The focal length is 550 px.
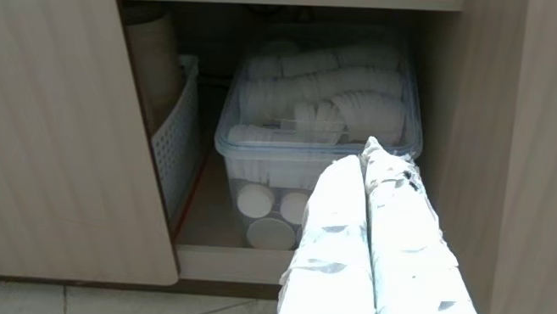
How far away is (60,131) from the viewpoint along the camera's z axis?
0.758 m

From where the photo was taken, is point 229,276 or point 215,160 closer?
point 229,276

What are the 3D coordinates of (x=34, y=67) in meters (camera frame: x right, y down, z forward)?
(-0.299, -0.108, 0.704)

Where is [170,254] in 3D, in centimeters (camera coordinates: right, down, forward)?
(-17.0, 15.6, 87.7)

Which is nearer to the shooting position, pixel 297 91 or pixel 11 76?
pixel 11 76

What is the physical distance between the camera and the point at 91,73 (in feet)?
2.297

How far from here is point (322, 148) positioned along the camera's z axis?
0.781 m

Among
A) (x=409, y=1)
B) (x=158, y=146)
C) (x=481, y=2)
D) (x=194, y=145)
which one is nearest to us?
(x=481, y=2)

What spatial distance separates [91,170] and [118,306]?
29.0 centimetres

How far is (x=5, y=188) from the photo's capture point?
83.5 cm

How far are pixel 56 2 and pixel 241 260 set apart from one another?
0.469 meters

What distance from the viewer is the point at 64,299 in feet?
3.179

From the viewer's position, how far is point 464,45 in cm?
65.8

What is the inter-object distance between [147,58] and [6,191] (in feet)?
0.987

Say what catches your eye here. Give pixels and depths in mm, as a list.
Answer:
- white slotted basket (175, 137): 963 mm

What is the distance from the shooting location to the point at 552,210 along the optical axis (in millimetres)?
403

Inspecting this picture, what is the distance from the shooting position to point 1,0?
0.658 m

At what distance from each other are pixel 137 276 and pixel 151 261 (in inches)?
1.87
